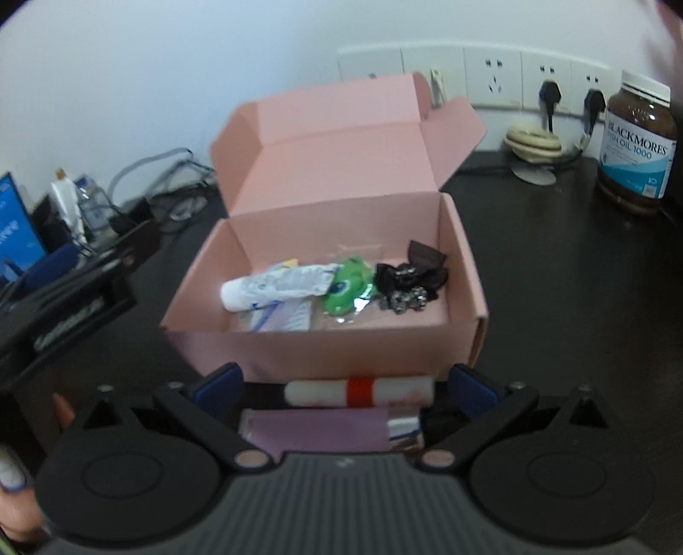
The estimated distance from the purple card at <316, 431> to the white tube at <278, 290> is 10 cm.
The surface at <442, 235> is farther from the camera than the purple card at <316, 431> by 7 cm.
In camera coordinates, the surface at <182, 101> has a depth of 40 cm.
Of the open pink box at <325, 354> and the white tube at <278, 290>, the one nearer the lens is the open pink box.
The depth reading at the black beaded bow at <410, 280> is 21 cm.
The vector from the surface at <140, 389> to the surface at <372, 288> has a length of 19 cm.
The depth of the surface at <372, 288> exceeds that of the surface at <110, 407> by 14 cm.
